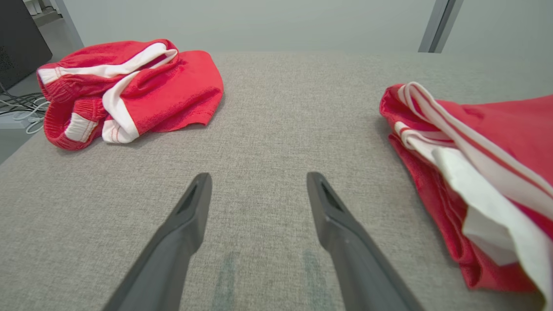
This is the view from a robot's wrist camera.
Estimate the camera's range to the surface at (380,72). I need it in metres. 0.304 m.
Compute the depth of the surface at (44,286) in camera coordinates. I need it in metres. 0.132 m.
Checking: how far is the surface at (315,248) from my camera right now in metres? 0.143 m.
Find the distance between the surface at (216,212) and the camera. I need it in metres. 0.160 m.
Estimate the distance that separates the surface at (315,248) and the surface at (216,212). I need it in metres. 0.068 m.
